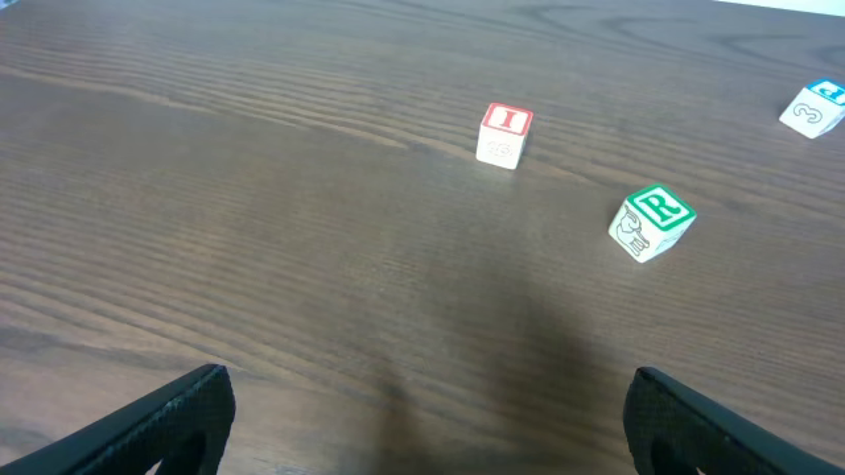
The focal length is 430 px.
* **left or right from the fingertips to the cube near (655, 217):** right
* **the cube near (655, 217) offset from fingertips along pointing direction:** 15 cm
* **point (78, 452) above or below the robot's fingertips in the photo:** below
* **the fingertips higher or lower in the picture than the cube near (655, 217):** lower
